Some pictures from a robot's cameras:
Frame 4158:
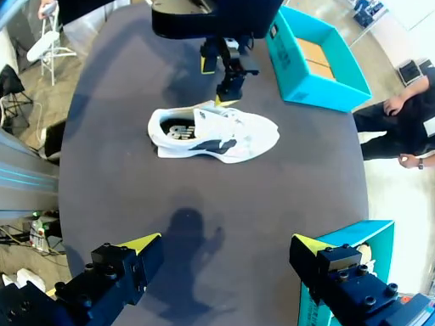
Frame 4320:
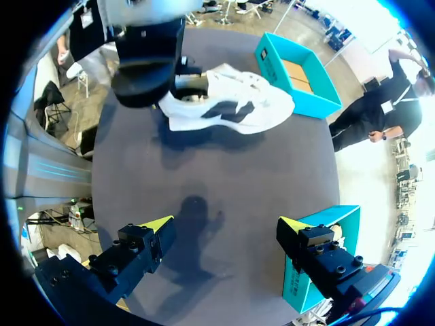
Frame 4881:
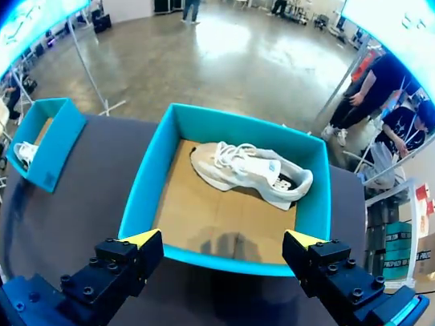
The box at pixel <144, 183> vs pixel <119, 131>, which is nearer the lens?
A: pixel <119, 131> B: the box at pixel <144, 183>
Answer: B
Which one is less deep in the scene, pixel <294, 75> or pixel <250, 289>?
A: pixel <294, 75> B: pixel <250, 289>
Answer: B
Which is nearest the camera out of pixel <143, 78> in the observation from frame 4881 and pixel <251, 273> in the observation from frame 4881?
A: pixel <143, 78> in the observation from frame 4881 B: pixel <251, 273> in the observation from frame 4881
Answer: B
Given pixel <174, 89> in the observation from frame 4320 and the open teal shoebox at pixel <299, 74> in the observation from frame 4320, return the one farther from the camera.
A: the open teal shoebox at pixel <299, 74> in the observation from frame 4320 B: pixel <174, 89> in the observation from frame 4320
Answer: A
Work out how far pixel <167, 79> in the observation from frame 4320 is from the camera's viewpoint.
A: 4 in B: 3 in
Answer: A
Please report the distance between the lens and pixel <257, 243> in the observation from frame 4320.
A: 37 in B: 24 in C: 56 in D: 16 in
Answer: D
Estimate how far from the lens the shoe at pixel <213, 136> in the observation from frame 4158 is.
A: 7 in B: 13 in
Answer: B
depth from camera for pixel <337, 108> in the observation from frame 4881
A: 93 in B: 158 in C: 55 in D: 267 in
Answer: C
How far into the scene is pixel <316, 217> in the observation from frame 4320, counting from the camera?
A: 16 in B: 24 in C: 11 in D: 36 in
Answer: A
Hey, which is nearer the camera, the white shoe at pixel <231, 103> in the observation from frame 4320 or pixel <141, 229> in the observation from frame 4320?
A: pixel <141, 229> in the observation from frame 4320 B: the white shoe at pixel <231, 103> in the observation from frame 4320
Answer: A
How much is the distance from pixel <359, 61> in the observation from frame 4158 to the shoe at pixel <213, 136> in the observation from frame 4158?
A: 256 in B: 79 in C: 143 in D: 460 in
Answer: B
